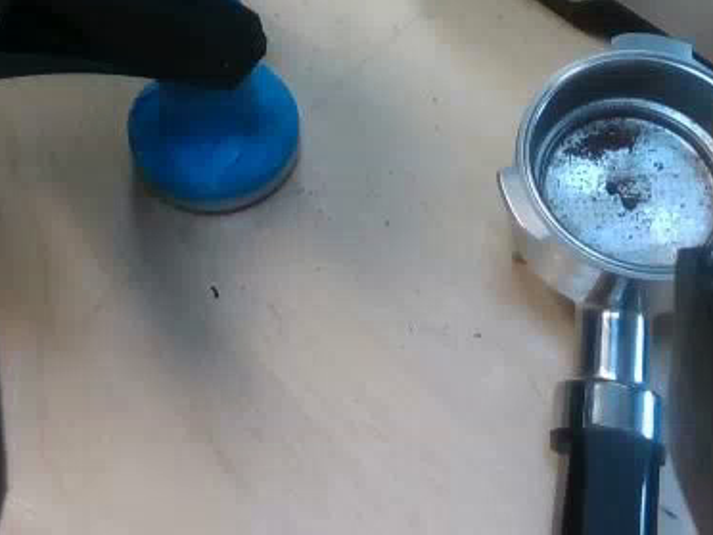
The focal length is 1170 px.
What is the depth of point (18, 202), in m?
0.346
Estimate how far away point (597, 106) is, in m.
0.296
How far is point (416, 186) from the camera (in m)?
0.346
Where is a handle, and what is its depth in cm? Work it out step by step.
Position in the image: (610, 476)
Edge pixels: (562, 481), (658, 481)
Size in pixels = 658 - 562 = 96 px
Real size ≈ 2.1 cm
Distance from the camera = focal length * real size / size in pixels = 1170 * 2.1 / 96 = 25.6 cm
